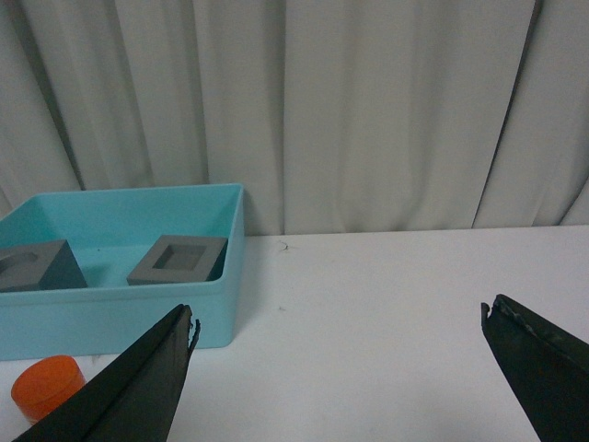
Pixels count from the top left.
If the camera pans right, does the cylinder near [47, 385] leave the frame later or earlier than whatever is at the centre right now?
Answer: earlier
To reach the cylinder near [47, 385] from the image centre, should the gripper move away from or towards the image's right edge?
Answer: away from
